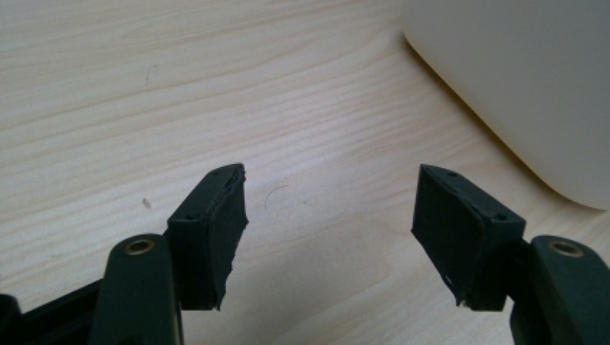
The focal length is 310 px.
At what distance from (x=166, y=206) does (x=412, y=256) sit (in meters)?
0.11

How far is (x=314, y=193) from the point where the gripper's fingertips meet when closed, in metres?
0.03

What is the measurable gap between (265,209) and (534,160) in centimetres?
12.8

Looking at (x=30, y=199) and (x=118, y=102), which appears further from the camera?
(x=118, y=102)

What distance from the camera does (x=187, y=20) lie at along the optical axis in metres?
0.20

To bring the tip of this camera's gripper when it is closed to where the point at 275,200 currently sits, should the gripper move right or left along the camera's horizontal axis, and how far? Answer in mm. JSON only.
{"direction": "left", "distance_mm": 23}

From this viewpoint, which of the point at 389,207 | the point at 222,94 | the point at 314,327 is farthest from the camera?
the point at 222,94

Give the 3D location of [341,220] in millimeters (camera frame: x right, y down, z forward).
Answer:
(16, 21, 139)

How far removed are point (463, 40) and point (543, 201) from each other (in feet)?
0.29

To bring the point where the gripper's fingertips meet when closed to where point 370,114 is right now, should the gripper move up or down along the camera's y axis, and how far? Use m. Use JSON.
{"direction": "up", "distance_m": 0.040}

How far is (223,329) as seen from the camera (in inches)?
4.48

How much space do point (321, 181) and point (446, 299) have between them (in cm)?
7.2

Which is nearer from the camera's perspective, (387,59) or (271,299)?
(271,299)

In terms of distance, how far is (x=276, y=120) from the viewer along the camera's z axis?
16.5cm

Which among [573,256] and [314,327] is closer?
[573,256]

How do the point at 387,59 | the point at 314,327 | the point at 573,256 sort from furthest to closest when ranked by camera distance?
the point at 387,59, the point at 314,327, the point at 573,256

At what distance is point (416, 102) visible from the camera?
7.08 inches

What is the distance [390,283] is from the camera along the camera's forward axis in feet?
0.42

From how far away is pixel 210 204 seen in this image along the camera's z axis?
0.245 feet

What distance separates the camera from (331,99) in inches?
6.91

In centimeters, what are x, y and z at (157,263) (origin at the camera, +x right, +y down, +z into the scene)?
(-2.9, 1.8, 6.2)

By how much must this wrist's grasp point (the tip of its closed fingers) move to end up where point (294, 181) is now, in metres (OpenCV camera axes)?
(-0.015, -0.003, 0.034)

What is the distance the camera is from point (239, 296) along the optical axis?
0.394ft

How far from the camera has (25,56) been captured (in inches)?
6.87

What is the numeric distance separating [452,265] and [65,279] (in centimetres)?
13.6

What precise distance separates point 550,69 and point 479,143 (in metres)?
0.05

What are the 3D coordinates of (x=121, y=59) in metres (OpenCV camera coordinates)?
(-0.106, -0.066, 0.179)
